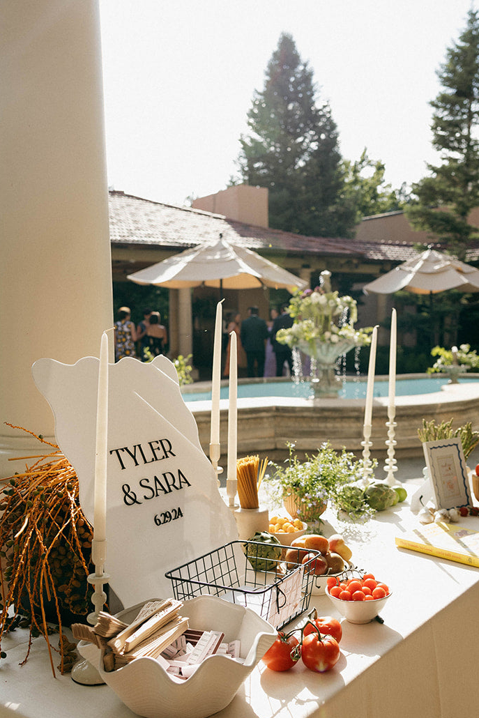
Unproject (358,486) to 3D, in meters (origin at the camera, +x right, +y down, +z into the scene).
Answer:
(0.44, 0.48, 2.49)

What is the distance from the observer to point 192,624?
1436 millimetres

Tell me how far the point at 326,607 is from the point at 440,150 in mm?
22635

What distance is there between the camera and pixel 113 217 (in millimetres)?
16900

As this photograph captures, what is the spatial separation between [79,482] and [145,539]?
0.75 ft

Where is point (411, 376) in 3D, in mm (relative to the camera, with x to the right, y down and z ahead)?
(3189, 329, 12348)

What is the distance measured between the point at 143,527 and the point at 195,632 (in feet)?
1.10

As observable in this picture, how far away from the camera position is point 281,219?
32.8 meters

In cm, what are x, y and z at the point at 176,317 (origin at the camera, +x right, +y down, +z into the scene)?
(-155, -102, 1696)

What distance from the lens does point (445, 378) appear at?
12659 millimetres

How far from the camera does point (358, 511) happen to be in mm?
2380

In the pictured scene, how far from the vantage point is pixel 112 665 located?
117cm

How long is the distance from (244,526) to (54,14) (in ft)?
6.43

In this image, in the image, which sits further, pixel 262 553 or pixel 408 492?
pixel 408 492

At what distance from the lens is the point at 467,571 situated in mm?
1963

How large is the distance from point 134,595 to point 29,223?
1.56 m

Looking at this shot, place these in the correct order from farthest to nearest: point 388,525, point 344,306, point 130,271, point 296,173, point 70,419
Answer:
point 296,173
point 130,271
point 344,306
point 388,525
point 70,419

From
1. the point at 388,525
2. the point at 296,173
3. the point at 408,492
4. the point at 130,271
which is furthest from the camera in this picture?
the point at 296,173

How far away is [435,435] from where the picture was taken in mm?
2643

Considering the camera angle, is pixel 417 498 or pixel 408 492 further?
pixel 408 492

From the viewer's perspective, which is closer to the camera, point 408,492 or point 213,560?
point 213,560

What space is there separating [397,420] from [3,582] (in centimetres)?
643

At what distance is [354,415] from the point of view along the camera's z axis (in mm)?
7604
